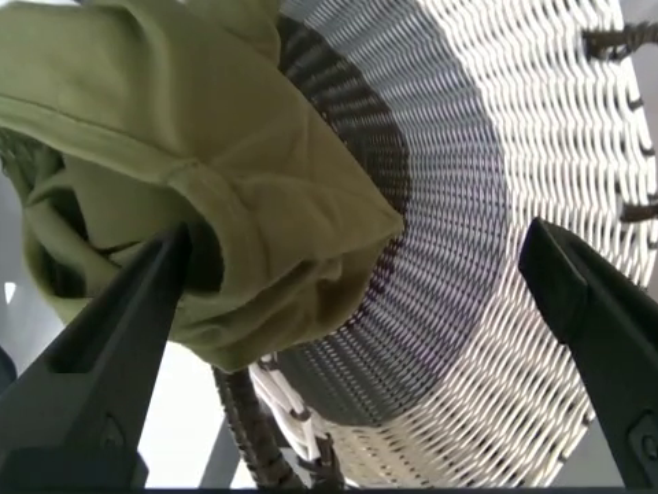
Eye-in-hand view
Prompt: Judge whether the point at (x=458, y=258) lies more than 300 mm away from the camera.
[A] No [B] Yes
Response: B

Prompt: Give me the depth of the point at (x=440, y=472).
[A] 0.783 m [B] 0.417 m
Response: B

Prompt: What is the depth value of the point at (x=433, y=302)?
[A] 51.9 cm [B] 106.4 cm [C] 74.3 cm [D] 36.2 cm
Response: A

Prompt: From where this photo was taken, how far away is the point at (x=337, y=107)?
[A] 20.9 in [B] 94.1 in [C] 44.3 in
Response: A

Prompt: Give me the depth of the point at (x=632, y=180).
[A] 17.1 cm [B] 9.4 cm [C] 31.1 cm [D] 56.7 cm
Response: C

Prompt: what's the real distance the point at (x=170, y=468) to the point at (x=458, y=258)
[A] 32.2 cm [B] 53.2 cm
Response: B

